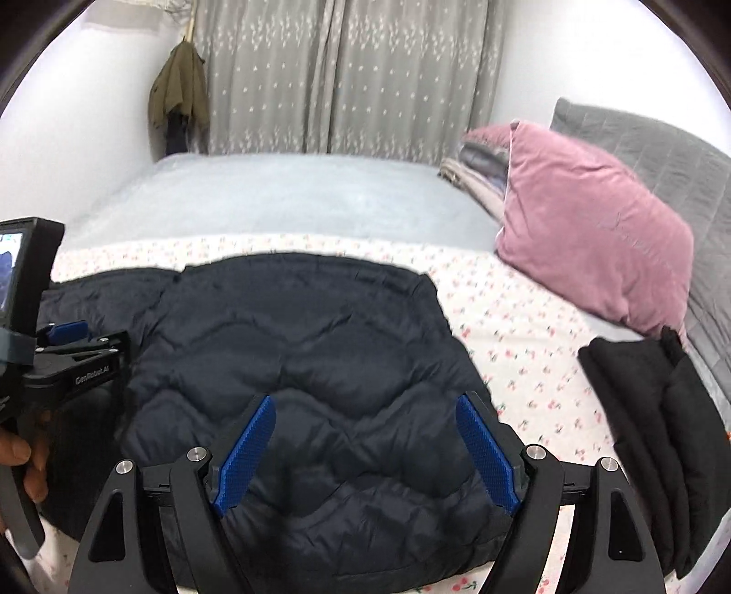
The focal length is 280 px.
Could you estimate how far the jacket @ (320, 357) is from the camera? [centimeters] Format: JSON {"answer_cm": 19.4}
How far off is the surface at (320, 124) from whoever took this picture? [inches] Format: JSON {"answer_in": 73.8}
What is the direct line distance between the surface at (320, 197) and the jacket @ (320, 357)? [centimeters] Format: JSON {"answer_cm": 60.6}
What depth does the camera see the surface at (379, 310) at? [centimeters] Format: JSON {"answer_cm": 24.3}
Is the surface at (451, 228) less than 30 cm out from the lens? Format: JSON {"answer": false}
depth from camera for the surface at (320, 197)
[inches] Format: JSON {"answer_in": 26.9}
